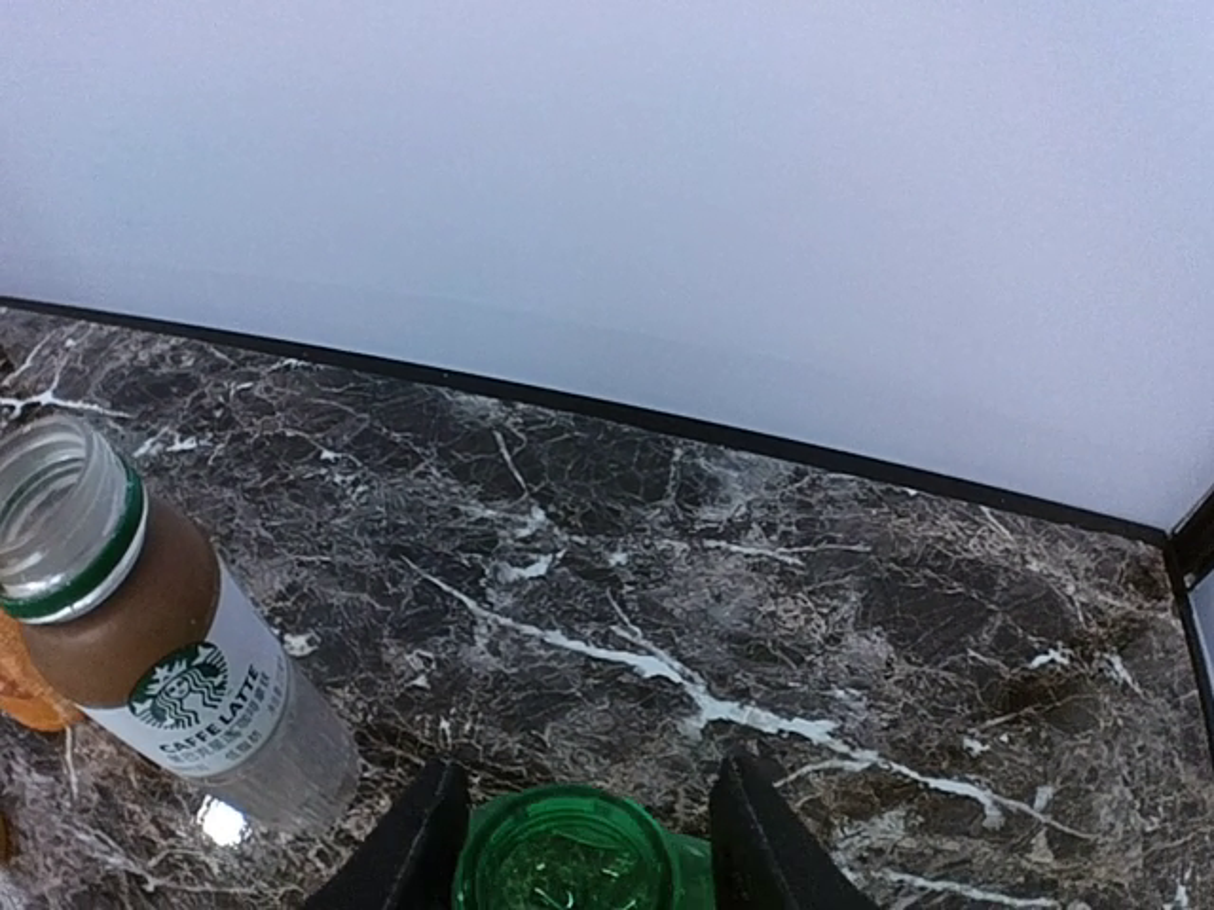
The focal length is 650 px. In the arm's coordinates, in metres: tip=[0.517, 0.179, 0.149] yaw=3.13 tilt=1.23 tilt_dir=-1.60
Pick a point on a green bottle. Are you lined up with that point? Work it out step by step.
Green bottle: at (551, 848)
Going straight down, the gripper lands at: (575, 888)
Offset right in the picture ≈ -0.007 m
Offset up in the picture ≈ -0.012 m, after correcting for the viewing angle (in raw pixels, the point is above the landing spot)
Picture right, in the arm's axes = (cos(yaw), sin(yaw)) = (cos(3.13), sin(3.13)) = (-1.000, 0.012)
Picture up, in the arm's axes = (-sin(yaw), cos(yaw)) = (-0.012, -1.000)
Move = offset right * picture right + offset up * picture up = -0.007 * (-1.000, 0.012) + (-0.012) * (-0.012, -1.000) = (0.007, 0.012) m
Target = tip + move = (0.517, 0.179) + (0.007, 0.012) = (0.524, 0.191) m
Distance to move = sqrt(0.007^2 + 0.012^2) = 0.014 m
Lined up (within 0.02 m)? 0.014 < 0.02, so yes
